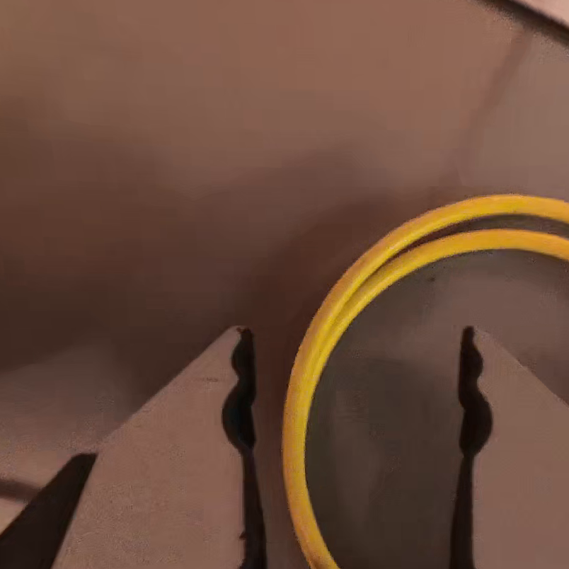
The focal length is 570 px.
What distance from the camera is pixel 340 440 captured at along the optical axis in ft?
0.560

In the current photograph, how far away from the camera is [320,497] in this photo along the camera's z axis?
165 millimetres

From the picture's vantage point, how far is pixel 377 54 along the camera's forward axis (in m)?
0.223

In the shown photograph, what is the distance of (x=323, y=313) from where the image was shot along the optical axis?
0.576 feet

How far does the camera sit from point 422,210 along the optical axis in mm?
196

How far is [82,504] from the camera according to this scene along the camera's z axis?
0.083 metres

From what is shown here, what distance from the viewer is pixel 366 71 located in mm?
221

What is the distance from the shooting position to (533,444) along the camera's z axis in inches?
3.43

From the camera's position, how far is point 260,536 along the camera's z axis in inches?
2.95
